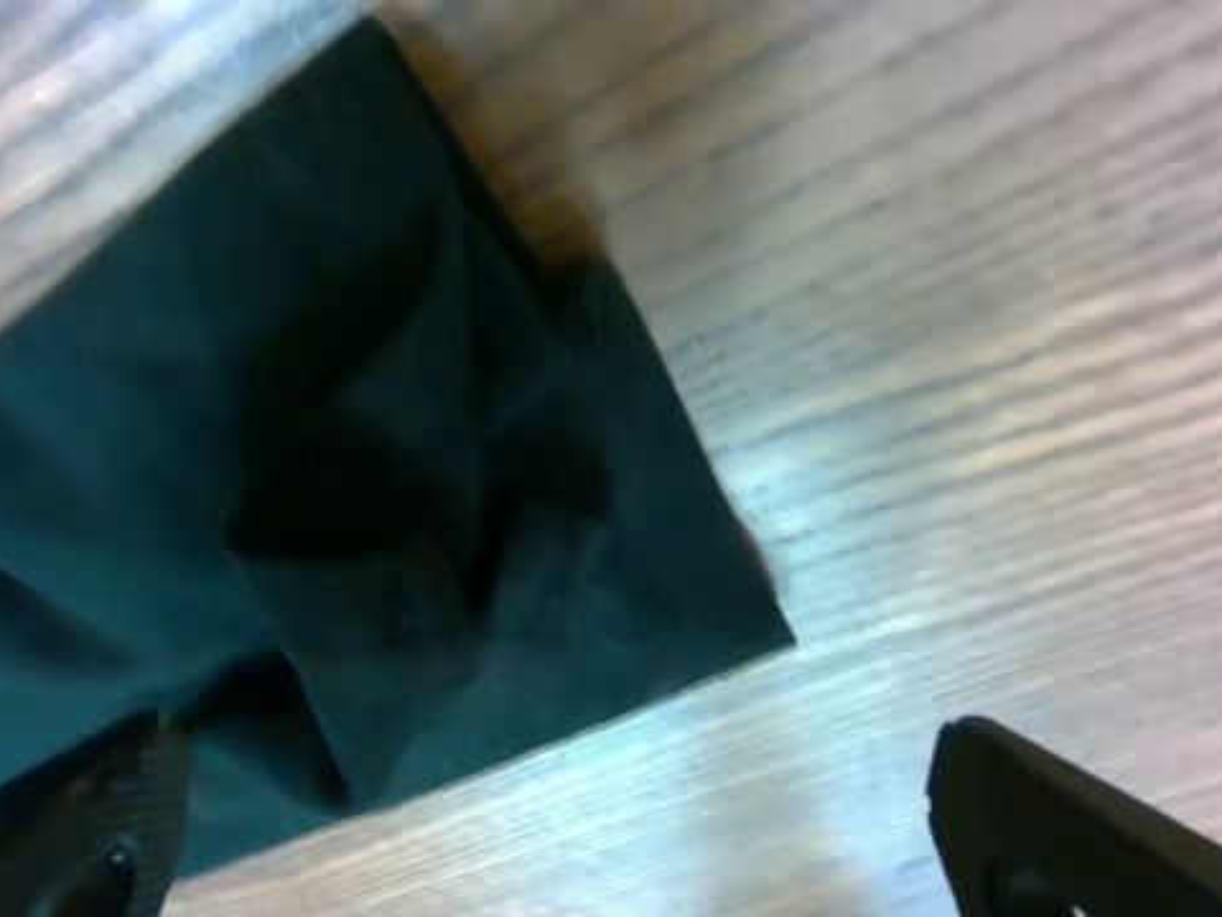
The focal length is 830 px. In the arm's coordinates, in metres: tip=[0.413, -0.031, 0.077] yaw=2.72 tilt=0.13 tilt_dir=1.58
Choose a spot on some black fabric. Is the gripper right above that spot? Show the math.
Black fabric: at (301, 497)
Going straight down, the gripper lands at: (537, 429)
Error right in the image ≈ -0.047 m
Error up in the image ≈ -0.013 m
Image right, in the arm's axes = (cos(yaw), sin(yaw)) = (cos(2.72), sin(2.72)) = (-0.912, 0.409)
Image up, in the arm's axes = (-sin(yaw), cos(yaw)) = (-0.409, -0.912)
Move = error right × image right + error up × image up = -0.047 × (-0.912, 0.409) + (-0.013) × (-0.409, -0.912) = (0.048, -0.007) m
New position = tip + move = (0.413, -0.031) + (0.048, -0.007) = (0.461, -0.038) m
Distance to move = √(0.048² + (-0.007)²) = 0.049 m
Lined up (within 0.02 m)? 0.049 ≥ 0.02, so no
